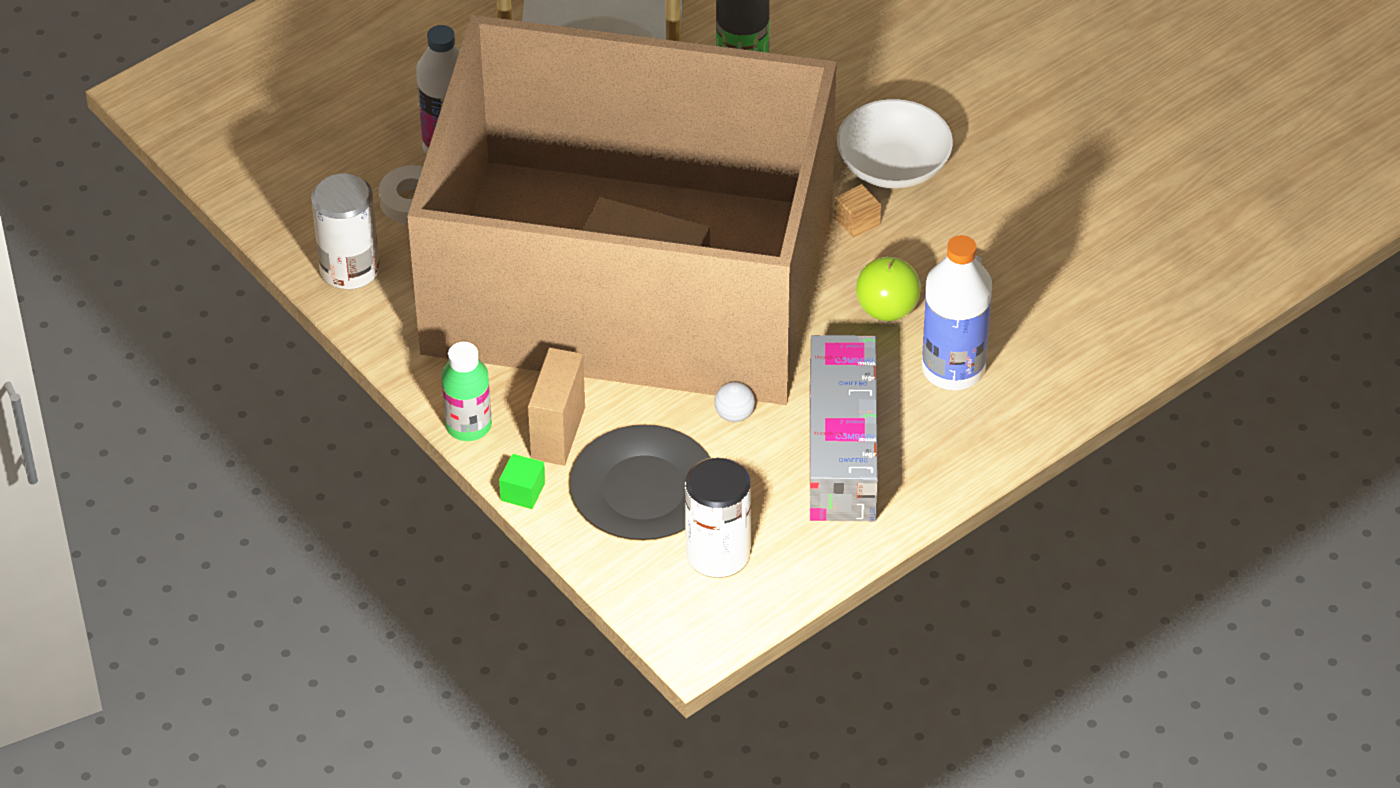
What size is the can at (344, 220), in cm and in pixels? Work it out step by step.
Actual size: about 13.0 cm
Edge pixels: (339, 174), (352, 288)
Apparent size = sqrt((352 - 339)^2 + (288 - 174)^2) = 115 px
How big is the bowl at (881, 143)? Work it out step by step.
Actual size: about 12.7 cm
Edge pixels: (837, 143), (951, 143)
Apparent size = 951 - 837 = 114 px
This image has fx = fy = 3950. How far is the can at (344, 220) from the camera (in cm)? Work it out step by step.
Distance from the camera = focal length * actual size / apparent size = 3950 * 13.0 / 115 = 446.5 cm
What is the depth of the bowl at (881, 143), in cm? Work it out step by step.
Distance from the camera = focal length * actual size / apparent size = 3950 * 12.7 / 114 = 440.0 cm
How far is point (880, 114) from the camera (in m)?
4.448
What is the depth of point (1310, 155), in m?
4.434
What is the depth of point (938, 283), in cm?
411.6
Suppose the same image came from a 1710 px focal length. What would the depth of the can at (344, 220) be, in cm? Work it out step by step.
Distance from the camera = focal length * actual size / apparent size = 1710 * 13.0 / 115 = 193.3 cm
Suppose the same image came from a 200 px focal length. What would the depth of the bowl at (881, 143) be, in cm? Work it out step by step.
Distance from the camera = focal length * actual size / apparent size = 200 * 12.7 / 114 = 22.3 cm
